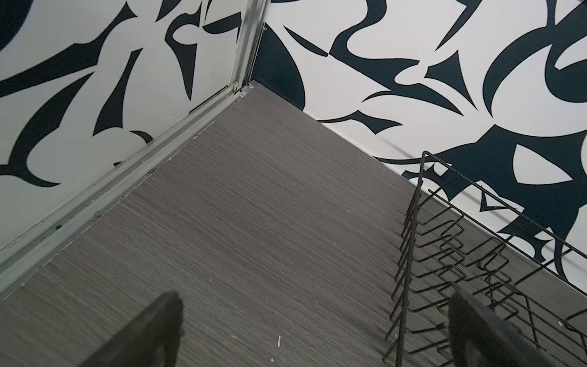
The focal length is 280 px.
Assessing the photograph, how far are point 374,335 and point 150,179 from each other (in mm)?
352

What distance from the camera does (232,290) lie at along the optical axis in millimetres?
346

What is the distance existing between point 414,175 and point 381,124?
13.8 cm

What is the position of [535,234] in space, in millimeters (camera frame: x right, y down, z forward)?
(525, 103, 574)

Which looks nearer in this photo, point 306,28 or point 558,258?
point 306,28

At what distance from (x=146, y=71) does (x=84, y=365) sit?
385mm

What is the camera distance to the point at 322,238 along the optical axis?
1.398 ft

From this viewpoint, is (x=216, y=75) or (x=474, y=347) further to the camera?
(x=216, y=75)

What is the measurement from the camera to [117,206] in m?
0.35

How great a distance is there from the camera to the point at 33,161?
1.017 ft

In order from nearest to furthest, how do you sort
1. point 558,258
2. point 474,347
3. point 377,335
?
point 474,347, point 377,335, point 558,258

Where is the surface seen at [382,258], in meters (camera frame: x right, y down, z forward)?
(0.143, 0.109, 0.444)

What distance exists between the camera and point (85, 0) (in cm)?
25.1

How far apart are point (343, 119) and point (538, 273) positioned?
0.50 meters

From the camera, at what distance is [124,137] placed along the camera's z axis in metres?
0.41

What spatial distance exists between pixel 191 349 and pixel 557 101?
0.62 m

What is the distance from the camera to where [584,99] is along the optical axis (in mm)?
399

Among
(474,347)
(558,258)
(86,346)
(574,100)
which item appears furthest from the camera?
(558,258)

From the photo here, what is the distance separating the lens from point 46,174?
33.4 centimetres

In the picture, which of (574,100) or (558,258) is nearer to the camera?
(574,100)

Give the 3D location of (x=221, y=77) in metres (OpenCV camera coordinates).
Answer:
(-0.148, -0.209, 0.565)

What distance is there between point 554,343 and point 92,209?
732 mm

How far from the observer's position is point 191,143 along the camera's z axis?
43.8cm
